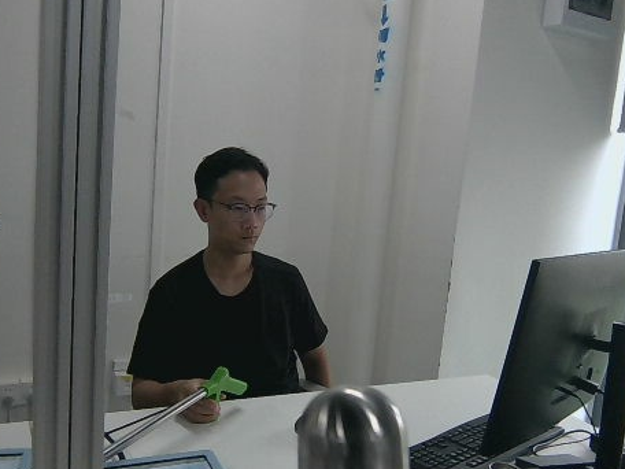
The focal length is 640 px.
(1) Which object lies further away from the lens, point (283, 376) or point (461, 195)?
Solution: point (461, 195)
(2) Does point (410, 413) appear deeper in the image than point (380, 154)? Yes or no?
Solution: No.
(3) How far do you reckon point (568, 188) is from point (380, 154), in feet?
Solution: 2.5
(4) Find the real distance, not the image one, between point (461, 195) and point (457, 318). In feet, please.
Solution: 1.6
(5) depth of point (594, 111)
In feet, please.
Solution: 8.5
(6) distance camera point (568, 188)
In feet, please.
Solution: 8.5
